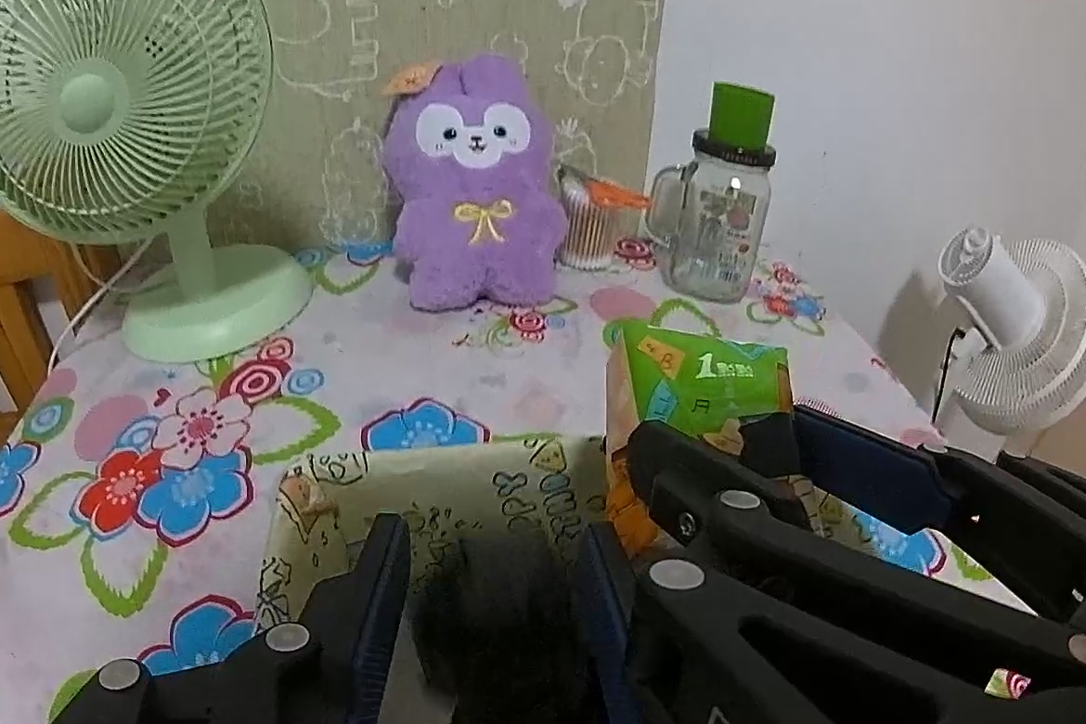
Determine the physical width of the purple plush toy seen at (474, 179). (Unit: m) Answer in a sentence.
The purple plush toy seen at (474, 179) measures 0.13 m across.
need distance the green desk fan seen at (113, 108) to the patterned fabric storage box seen at (538, 469)
(Unit: m) Answer in a sentence.
The green desk fan seen at (113, 108) and the patterned fabric storage box seen at (538, 469) are 0.29 m apart.
Camera distance of the floral-clothed table seen at (392, 386) (m)? Answer in a sentence.
Looking through the camera, the floral-clothed table seen at (392, 386) is about 0.37 m away.
Range to the green desk fan seen at (113, 108) (m)? Answer in a sentence.
The distance from the camera to the green desk fan seen at (113, 108) is 0.24 m.
